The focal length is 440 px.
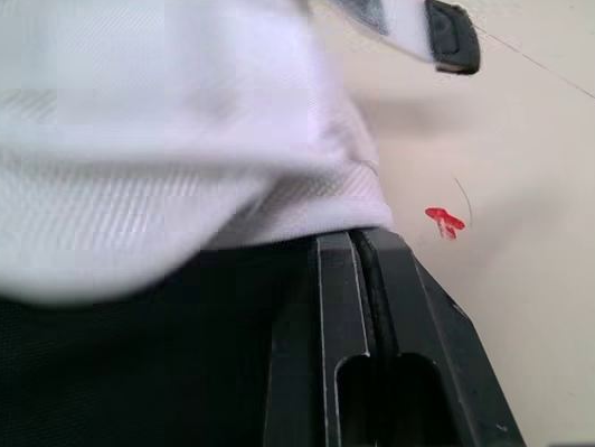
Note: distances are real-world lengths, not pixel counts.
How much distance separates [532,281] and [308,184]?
0.071 meters

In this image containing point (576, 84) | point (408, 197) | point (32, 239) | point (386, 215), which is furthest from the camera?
point (576, 84)

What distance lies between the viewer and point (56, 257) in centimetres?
6.5

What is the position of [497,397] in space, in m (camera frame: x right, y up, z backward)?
(0.026, -0.022, -0.056)

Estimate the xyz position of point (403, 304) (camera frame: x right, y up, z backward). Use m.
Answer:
(0.015, -0.012, -0.064)

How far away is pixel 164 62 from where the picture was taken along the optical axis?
0.245 ft

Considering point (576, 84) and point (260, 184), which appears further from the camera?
point (576, 84)

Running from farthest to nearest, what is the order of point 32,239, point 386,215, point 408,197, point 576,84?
point 576,84
point 408,197
point 386,215
point 32,239

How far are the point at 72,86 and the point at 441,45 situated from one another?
10.4 centimetres

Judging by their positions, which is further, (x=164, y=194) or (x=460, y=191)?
(x=460, y=191)

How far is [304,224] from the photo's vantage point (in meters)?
0.079

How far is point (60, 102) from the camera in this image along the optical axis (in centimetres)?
6.9

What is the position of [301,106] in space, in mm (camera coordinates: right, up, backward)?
(1, 22, -82)

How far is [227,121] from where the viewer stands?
0.238ft

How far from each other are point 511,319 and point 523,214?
0.126ft

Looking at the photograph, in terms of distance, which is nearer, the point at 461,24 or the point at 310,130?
the point at 310,130

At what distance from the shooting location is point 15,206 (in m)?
0.065

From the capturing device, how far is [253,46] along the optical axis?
8.2 centimetres

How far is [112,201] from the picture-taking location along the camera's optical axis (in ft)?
0.217

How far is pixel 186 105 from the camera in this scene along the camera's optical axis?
0.235ft

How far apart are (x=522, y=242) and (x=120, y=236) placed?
10.5 centimetres
